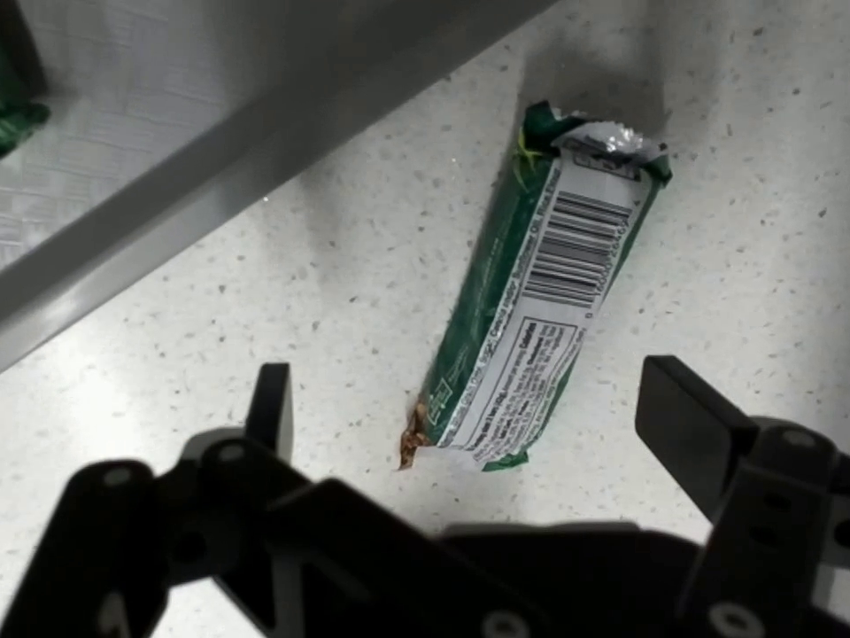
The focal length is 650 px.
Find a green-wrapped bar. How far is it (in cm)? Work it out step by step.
Position in the image: (542, 301)
Edge pixels: (470, 454), (608, 120)
Apparent span = √((608 - 470)² + (454 - 120)²) = 361 px
True span ≈ 11.0 cm
Distance = focal length · true span / apparent span = 650 · 11.0 / 361 = 19.8 cm
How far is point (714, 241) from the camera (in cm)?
22.1
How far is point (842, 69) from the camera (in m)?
0.201
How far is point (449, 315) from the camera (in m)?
0.217
